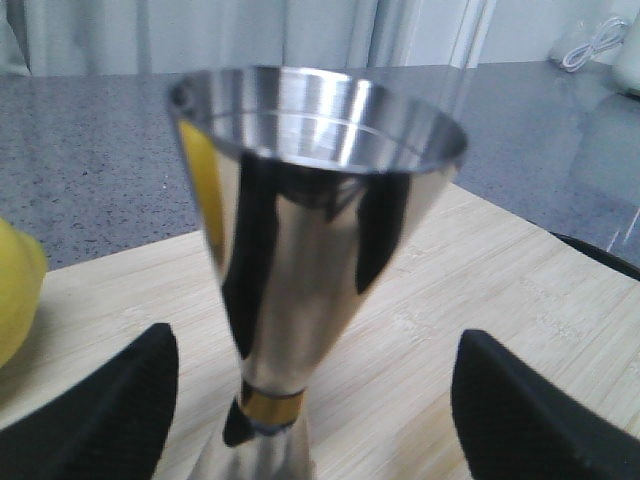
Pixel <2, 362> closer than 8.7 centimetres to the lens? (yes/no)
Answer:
No
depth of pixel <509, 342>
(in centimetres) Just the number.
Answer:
21.6
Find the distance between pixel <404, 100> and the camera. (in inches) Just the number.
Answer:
3.6
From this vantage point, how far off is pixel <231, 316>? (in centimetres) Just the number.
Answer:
8.4
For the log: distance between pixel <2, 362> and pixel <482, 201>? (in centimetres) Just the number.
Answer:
28.7
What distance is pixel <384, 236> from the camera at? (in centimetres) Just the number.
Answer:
6.9
